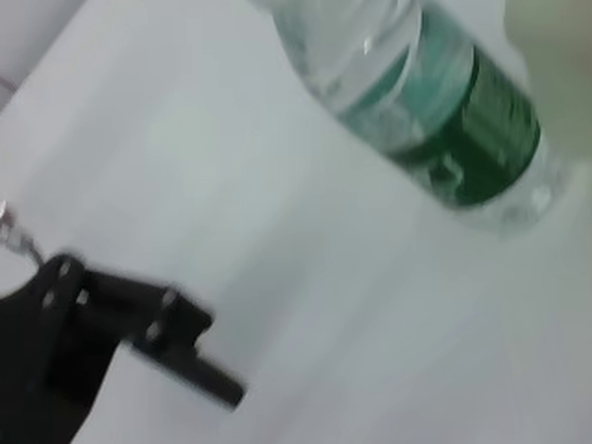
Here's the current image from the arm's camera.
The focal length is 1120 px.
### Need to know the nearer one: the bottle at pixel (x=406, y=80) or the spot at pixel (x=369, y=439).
Pretty sure it's the bottle at pixel (x=406, y=80).

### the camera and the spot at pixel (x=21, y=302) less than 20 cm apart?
No.

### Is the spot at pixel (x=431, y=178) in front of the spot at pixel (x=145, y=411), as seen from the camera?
Yes.

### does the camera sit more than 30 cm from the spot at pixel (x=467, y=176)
Yes.

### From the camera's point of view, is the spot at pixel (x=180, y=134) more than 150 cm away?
No.

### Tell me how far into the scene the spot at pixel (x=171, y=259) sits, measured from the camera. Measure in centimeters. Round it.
That's 63 cm.

